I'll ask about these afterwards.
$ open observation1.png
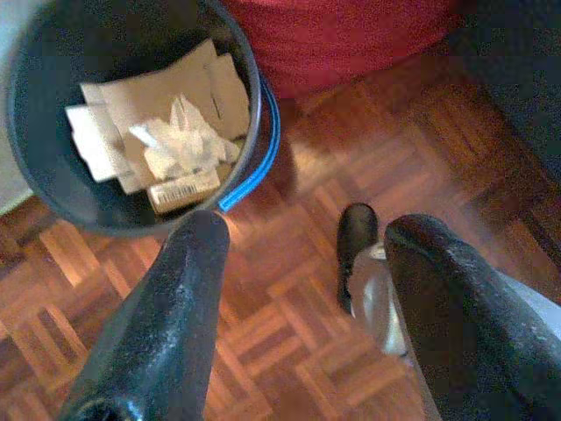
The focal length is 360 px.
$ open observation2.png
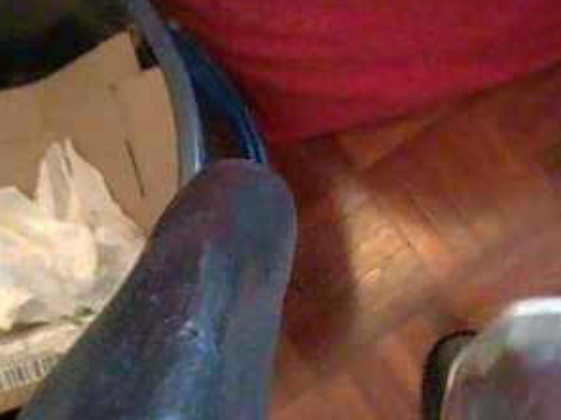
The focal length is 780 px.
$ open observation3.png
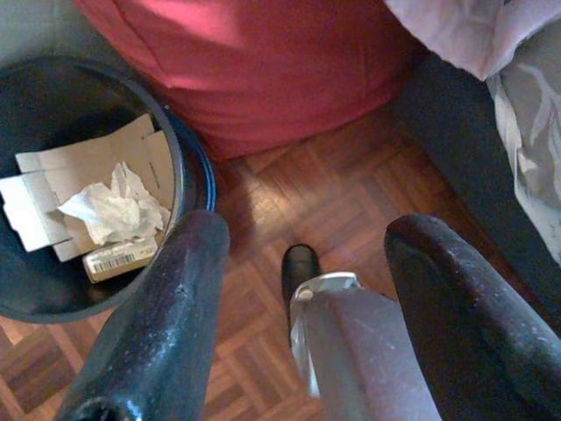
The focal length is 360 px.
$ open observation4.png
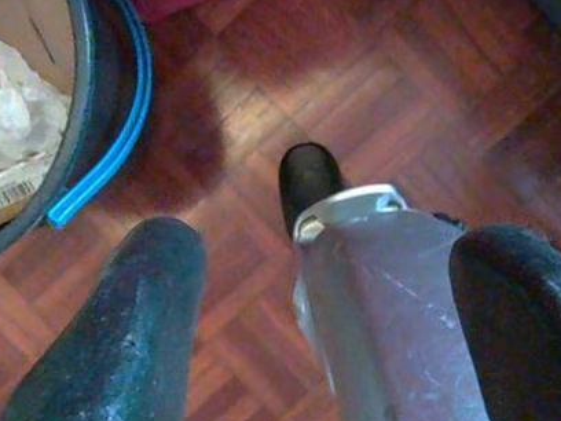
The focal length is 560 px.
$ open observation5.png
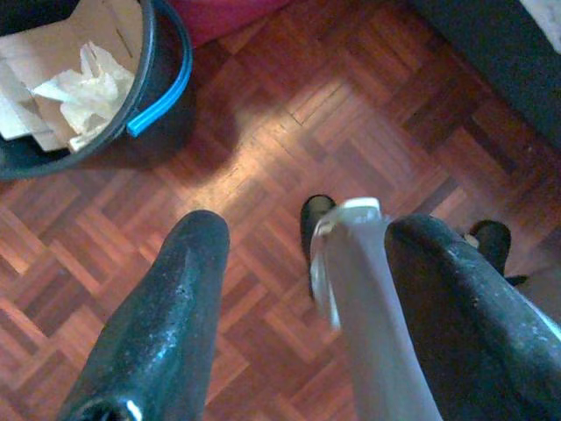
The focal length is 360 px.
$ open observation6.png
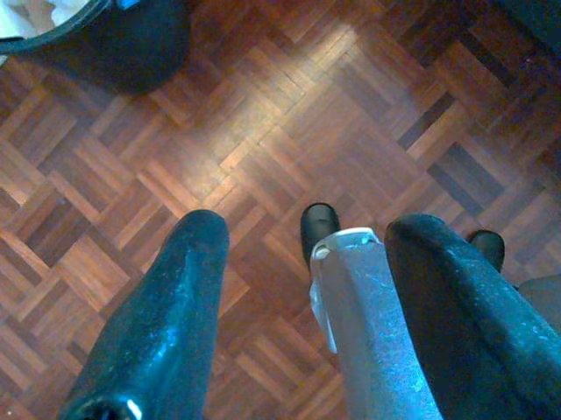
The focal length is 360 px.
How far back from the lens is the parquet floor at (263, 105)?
That's 628 mm.
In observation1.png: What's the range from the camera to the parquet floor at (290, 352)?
Around 645 mm.
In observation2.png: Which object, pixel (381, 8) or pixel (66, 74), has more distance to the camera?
That's pixel (66, 74).
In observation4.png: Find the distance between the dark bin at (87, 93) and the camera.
It's roughly 333 mm from the lens.
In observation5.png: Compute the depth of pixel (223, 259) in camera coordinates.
Somewhere near 91 mm.
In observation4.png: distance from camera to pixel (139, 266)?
Pixel (139, 266) sits about 78 mm away.
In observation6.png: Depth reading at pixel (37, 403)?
Around 676 mm.
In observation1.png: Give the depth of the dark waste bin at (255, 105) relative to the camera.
Roughly 363 mm.
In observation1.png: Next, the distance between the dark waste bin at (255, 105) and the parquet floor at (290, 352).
Roughly 465 mm.
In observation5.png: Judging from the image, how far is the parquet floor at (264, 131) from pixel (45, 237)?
Just about 448 mm.
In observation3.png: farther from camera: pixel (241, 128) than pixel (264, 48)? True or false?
true
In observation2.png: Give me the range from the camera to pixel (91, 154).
Roughly 505 mm.
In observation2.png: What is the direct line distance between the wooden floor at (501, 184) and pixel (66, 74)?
Around 330 mm.
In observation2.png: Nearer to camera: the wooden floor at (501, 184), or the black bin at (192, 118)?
The black bin is closer to the camera.
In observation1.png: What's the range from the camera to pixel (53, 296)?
It's 685 mm away.
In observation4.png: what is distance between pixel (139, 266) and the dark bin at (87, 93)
My estimate is 284 mm.
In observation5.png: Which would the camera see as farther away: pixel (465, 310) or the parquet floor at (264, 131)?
That would be the parquet floor at (264, 131).
